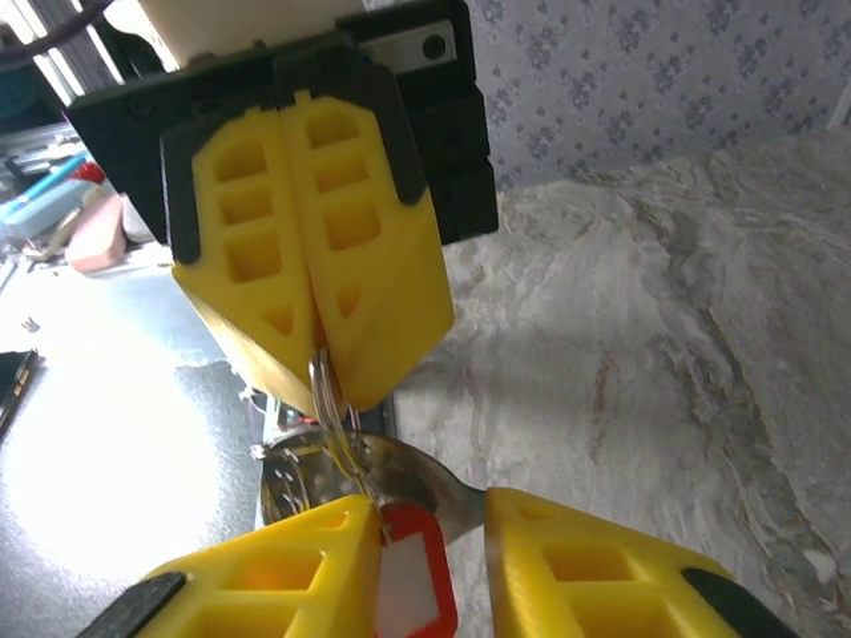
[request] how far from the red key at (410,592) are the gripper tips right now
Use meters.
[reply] around 0.013 meters
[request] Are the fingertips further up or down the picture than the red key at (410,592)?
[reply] up
